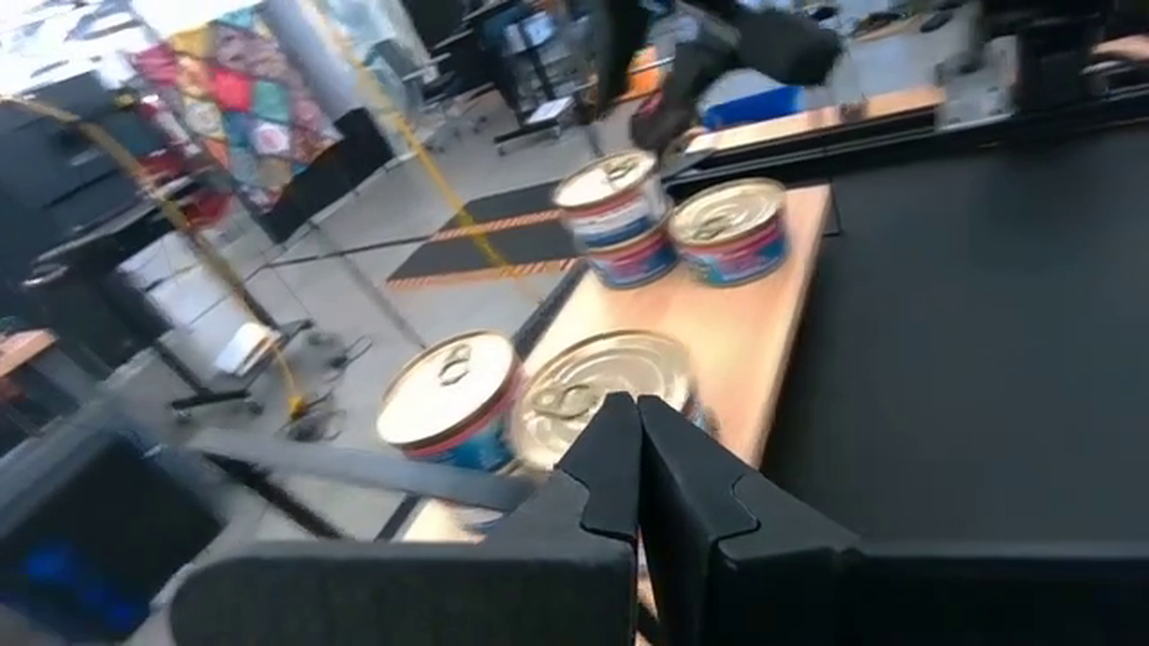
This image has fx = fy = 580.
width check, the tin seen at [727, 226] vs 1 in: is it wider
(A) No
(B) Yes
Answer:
(B) Yes
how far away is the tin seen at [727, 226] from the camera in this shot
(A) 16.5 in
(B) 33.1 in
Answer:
(A) 16.5 in
